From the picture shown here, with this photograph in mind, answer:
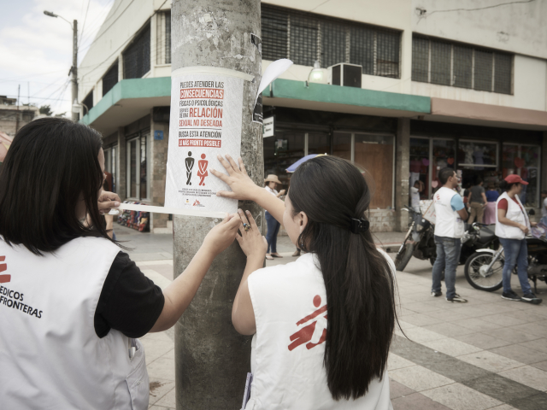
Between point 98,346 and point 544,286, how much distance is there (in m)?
8.49

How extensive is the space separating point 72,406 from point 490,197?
51.8 feet

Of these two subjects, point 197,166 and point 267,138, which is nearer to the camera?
point 197,166

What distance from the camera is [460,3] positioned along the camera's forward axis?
50.7 ft

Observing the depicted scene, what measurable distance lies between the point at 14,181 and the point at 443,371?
3.82m

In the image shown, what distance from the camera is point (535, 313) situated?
234 inches

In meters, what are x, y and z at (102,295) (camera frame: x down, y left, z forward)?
(0.26, 0.50, 1.22)

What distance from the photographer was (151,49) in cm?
1262

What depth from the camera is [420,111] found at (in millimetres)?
13635

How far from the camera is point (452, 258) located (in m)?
6.39

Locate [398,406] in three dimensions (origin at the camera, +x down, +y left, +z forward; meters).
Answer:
(1.50, -0.93, 3.21)

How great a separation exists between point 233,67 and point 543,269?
685 cm

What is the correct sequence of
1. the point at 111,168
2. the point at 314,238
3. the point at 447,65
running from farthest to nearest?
the point at 111,168 > the point at 447,65 > the point at 314,238

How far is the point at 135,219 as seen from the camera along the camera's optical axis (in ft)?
47.8

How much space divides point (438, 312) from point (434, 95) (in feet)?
37.6

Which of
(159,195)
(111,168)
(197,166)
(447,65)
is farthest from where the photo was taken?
(111,168)

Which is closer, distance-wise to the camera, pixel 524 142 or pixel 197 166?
pixel 197 166

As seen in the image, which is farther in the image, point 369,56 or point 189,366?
point 369,56

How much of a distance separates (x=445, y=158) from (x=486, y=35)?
482cm

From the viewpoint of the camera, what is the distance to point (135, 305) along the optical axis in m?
1.26

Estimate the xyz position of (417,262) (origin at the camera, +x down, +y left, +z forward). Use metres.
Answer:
(1.30, -3.25, 9.74)

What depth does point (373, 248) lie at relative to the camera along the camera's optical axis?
5.03 ft

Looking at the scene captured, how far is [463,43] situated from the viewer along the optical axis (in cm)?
1572
